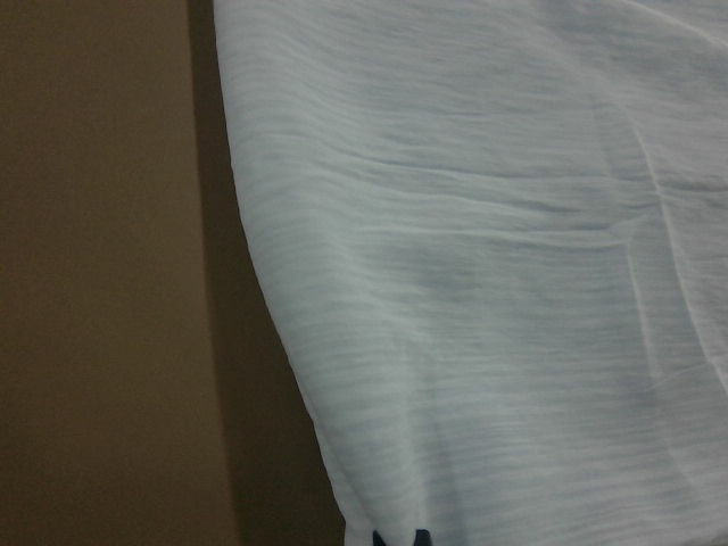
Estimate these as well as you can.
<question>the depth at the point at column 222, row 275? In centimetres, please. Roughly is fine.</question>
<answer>19</answer>
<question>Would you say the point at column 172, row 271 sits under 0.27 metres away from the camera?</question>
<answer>yep</answer>
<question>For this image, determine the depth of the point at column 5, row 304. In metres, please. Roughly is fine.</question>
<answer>0.16</answer>
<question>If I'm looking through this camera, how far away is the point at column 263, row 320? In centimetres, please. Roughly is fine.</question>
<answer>19</answer>
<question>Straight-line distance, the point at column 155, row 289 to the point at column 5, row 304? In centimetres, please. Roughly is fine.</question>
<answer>4</answer>
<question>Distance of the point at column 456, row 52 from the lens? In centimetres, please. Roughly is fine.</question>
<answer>24</answer>
